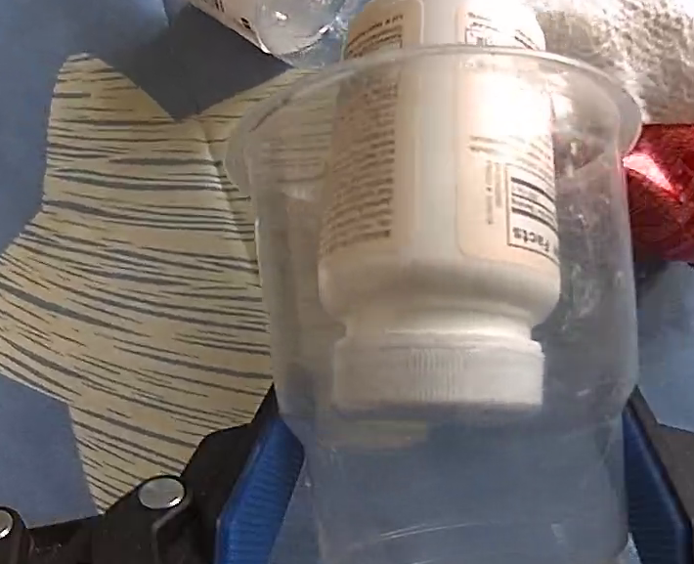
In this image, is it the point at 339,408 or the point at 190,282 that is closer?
the point at 339,408

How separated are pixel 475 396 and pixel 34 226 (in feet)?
0.752

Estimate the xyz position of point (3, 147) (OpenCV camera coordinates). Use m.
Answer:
(-0.172, -0.060, 0.256)

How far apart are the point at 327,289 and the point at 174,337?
0.496 feet

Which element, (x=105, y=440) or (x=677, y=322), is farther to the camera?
(x=105, y=440)

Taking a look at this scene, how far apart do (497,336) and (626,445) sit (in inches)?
1.21

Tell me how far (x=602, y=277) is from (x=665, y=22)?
112 mm

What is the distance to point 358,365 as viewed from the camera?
0.294ft

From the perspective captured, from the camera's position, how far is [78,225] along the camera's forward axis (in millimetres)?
242

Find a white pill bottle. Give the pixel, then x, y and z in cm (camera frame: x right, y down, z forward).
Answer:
[444, 196], at (1.4, -1.2, 8.6)

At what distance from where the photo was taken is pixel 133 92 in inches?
9.83

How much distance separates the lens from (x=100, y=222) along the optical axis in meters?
0.241

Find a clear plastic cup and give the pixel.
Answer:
[458, 372]

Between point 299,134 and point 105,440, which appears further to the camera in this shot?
point 105,440

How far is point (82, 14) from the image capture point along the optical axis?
0.263 m

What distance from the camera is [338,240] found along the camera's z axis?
9.1 centimetres

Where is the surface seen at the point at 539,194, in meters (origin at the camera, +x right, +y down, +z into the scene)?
(0.029, -0.013, 0.088)

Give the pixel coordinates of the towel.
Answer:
(605, 21)

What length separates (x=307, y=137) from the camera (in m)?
0.096

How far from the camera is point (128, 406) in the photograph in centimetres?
22.5
